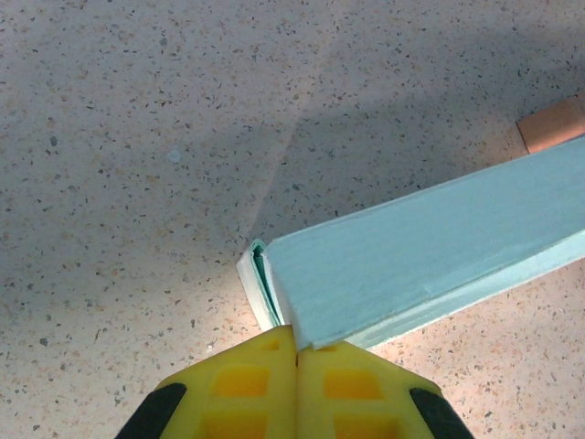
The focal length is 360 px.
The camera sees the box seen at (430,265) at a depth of 3.8 inches.
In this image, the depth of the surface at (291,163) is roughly 8.6 inches.
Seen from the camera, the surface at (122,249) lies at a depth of 7.5 inches.
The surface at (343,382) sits 2.8 inches from the camera.
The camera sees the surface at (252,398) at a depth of 2.4 inches.
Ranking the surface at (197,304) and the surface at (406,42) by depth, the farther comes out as the surface at (406,42).
